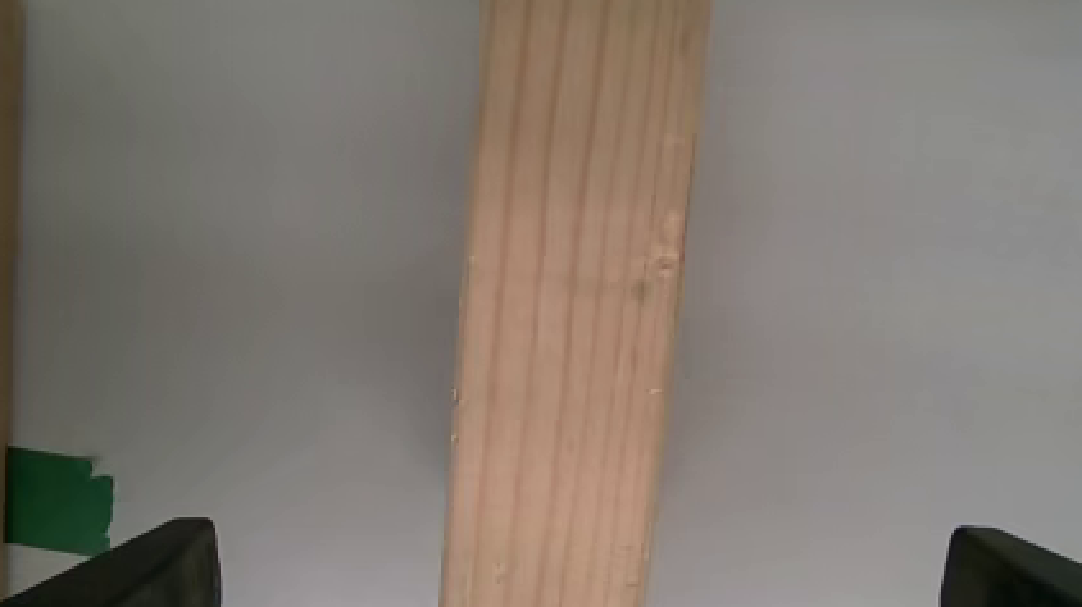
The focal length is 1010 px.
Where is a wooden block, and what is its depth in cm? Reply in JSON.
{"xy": [596, 1], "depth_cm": 15.5}
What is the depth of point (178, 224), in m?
0.23
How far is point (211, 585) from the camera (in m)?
0.11
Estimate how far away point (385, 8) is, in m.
0.22
